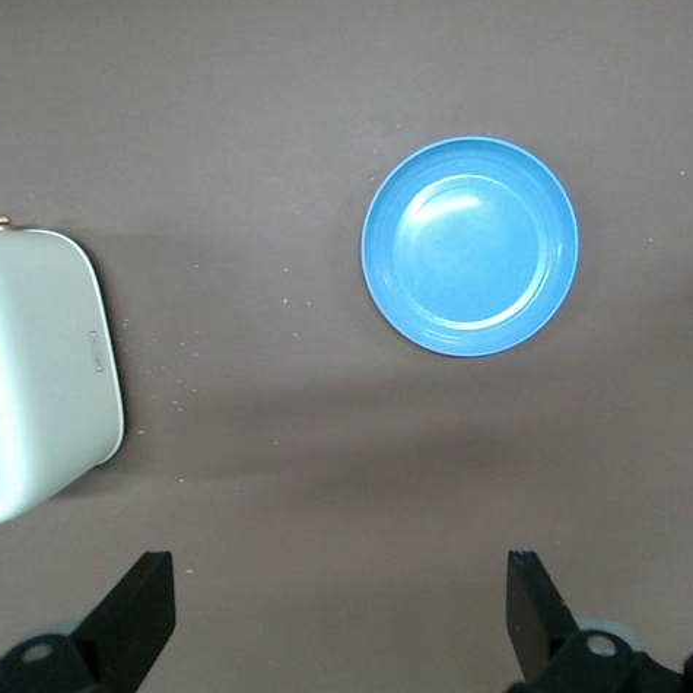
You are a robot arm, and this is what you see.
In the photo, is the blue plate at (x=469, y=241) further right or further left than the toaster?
Right.

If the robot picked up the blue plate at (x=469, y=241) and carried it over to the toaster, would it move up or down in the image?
Down.

